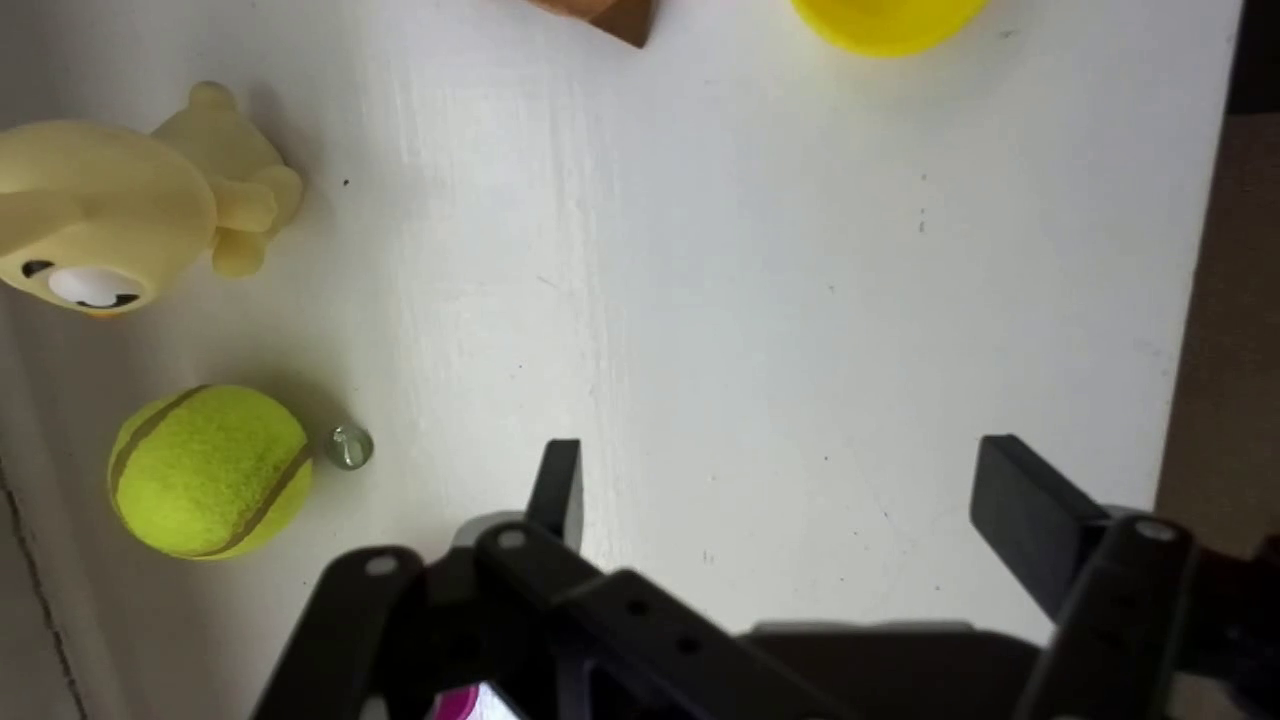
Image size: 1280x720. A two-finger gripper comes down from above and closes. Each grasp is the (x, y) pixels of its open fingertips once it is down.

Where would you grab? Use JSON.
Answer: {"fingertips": [[171, 359], [282, 561]]}

